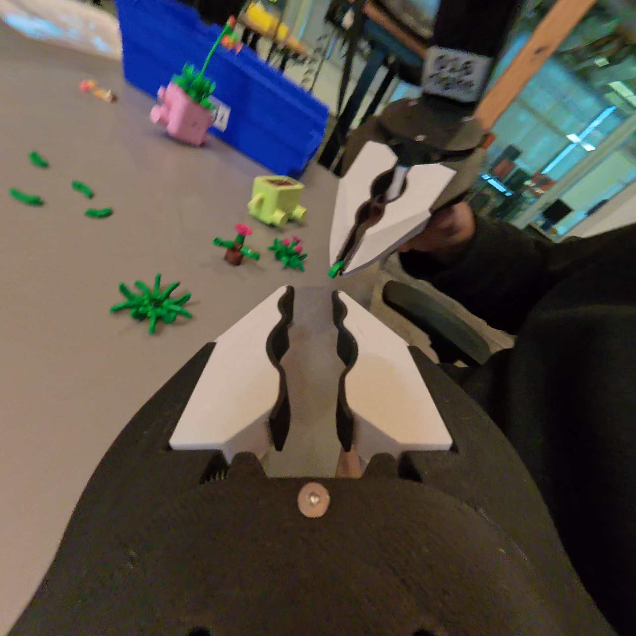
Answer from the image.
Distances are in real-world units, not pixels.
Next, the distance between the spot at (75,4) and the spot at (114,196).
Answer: Approximately 0.62 meters.
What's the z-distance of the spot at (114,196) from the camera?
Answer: Approximately 0.23 meters.
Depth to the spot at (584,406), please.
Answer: Approximately 0.16 meters.
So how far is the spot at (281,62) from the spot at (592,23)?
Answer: Approximately 3.90 meters.
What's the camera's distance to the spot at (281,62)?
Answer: Approximately 3.97 meters.
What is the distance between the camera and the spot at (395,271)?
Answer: Approximately 2.25 meters.
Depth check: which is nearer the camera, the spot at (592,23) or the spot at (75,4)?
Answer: The spot at (75,4).
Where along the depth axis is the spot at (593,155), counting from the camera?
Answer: Approximately 2.85 meters.
